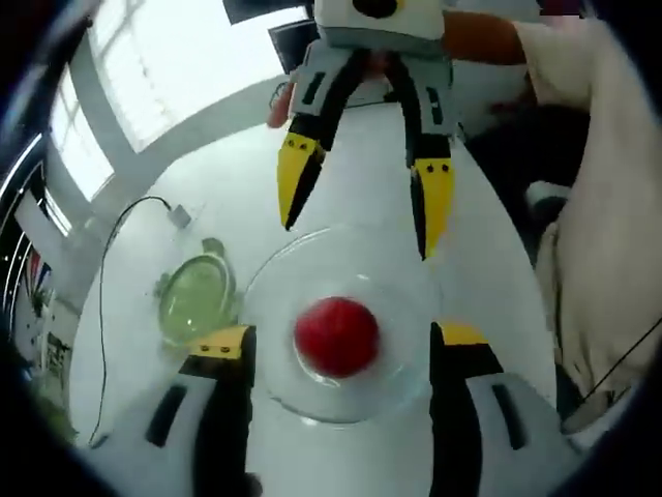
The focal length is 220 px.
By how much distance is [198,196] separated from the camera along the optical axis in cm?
47.3

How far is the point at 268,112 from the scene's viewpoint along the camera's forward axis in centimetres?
109.4

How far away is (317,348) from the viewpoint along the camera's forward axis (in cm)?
14.6

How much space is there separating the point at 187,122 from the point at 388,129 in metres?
1.44

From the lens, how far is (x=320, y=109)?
120 millimetres

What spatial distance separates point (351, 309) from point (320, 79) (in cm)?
17.0

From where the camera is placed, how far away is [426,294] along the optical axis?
206 mm

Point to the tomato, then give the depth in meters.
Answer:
[336,337], 0.147 meters

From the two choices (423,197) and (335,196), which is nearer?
(423,197)

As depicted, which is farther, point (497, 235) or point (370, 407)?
point (497, 235)

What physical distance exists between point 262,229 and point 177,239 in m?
0.23

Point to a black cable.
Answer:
(101, 300)

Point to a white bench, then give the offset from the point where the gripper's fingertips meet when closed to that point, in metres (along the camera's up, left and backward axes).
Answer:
(207, 186), offset (0.181, 0.341, -0.365)

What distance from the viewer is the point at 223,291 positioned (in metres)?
0.26

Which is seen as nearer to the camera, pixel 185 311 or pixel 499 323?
pixel 499 323

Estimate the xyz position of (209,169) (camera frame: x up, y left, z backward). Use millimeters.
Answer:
(211, 402, -575)

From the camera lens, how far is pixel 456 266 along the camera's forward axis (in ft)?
0.71

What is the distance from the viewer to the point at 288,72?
64.0 cm

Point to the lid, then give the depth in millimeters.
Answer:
(193, 300), 263 millimeters

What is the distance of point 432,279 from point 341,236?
4.92 inches

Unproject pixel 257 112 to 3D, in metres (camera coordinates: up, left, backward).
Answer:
(0.743, 0.485, -1.090)
